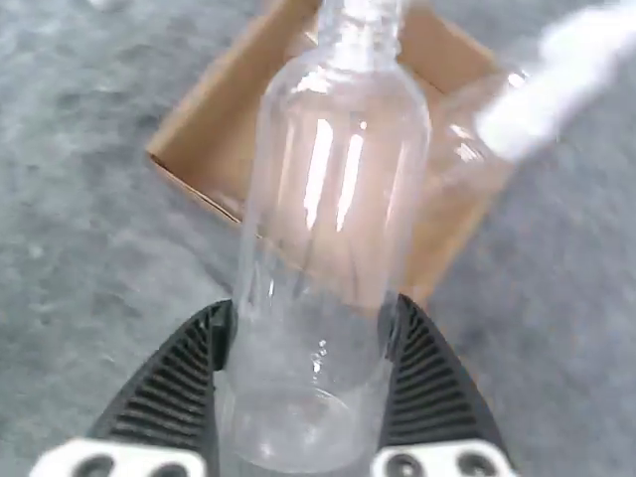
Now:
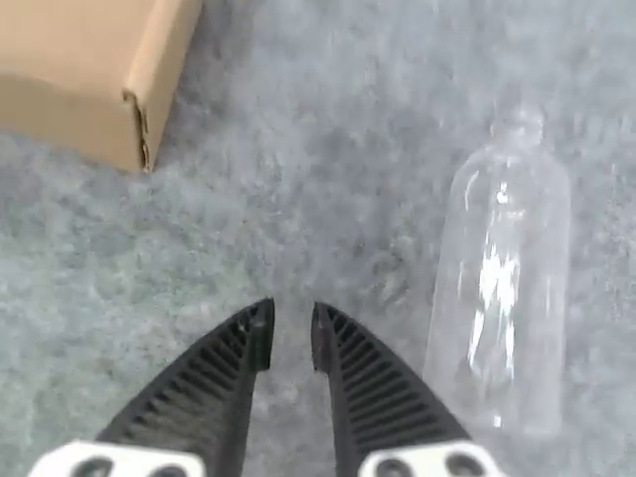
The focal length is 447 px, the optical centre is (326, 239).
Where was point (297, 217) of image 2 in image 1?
hidden
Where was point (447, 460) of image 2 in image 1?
on the gripper
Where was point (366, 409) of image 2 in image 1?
on the gripper
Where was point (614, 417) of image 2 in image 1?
out of view
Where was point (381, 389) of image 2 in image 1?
on the gripper
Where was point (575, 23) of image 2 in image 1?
out of view
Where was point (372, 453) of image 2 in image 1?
on the gripper
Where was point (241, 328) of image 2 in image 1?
on the gripper
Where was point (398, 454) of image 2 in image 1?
on the gripper
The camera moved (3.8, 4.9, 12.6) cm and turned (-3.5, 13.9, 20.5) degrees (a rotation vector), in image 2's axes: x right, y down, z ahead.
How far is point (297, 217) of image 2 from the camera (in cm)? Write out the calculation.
Match in image 1: hidden, so can't triangulate
Estimated depth ≈ 15.8 cm
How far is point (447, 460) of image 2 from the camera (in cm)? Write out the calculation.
Match in image 1: it moves with the camera, so can't triangulate
Estimated depth ≈ 7.5 cm
